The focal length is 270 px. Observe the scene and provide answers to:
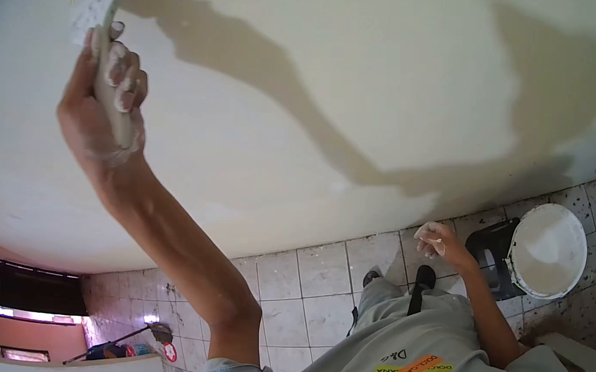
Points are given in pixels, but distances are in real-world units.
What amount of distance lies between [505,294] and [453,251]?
638 millimetres

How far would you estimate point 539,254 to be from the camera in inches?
23.89

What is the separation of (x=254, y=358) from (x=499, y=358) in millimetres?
365

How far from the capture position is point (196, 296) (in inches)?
9.46

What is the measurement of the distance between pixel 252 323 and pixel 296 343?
134.6 centimetres

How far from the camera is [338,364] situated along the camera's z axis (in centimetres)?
26.9

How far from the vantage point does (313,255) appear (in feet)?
5.010

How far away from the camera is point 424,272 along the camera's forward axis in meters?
1.169

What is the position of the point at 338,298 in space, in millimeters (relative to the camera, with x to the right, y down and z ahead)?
(210, 621, 1364)

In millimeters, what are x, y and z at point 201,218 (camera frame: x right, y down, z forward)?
(-262, 84, 679)

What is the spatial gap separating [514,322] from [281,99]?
1.474 meters

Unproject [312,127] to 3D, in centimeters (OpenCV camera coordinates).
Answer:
(2.1, -8.9, 39.8)

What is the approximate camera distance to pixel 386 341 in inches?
11.92

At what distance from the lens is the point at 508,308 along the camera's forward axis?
0.926 meters

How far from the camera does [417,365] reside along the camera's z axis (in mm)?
224

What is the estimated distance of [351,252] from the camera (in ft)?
4.646
